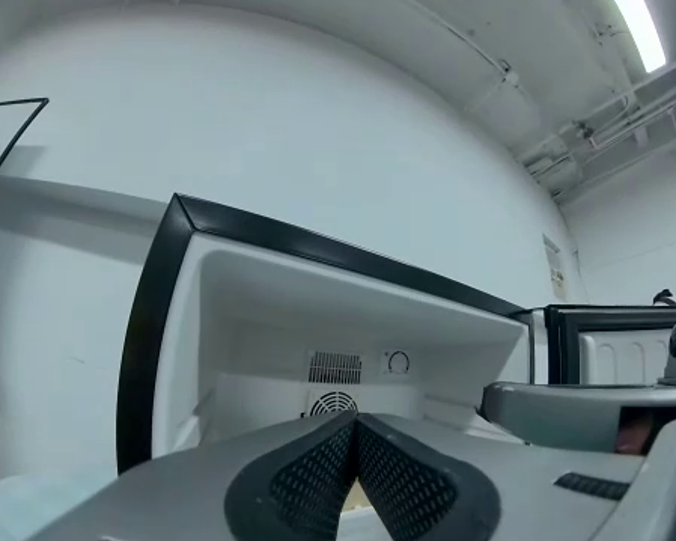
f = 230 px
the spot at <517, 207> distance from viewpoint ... 138.2 cm
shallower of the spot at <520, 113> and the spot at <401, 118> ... the spot at <401, 118>
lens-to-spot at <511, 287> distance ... 105.4 cm
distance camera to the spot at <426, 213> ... 95.3 cm
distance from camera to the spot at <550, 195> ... 194.6 cm
